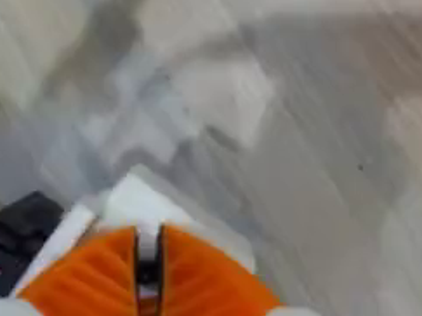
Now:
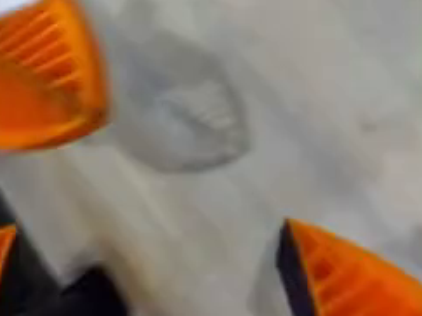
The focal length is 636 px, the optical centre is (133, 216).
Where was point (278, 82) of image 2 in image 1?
[295, 291]
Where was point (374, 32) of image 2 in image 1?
[404, 268]
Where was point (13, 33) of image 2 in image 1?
out of view
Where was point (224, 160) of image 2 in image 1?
out of view
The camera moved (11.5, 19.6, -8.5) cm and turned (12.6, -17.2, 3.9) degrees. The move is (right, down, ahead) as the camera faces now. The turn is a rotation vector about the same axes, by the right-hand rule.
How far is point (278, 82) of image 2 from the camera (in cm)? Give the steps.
Match in image 1: (295, 291)
Lens distortion: small
Corrected for the turn = (295, 291) rotated by (-12.6, 17.2, -3.9) degrees = (551, 441)
Shift in y = 441 - 82 = 359 px
Pixels from centre = 441 - 216 = 225 px
Depth = (focal length × move down - pixels from centre × move ahead) / shift = (636 × 19.6 - 225 × (-8.5)) / 359 = (12465.6 - (-1912.5)) / 359 = 14378.1 / 359 = 40.1 cm
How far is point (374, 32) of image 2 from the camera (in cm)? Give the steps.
Match in image 1: (404, 268)
Lens distortion: small
Corrected for the turn = (404, 268) rotated by (-12.6, 17.2, -3.9) degrees = (703, 410)
Shift in y = 410 - 32 = 378 px
Pixels from centre = 410 - 216 = 194 px
Depth = (focal length × move down - pixels from centre × move ahead) / shift = (636 × 19.6 - 194 × (-8.5)) / 378 = (12465.6 - (-1649)) / 378 = 14114.6 / 378 = 37.3 cm
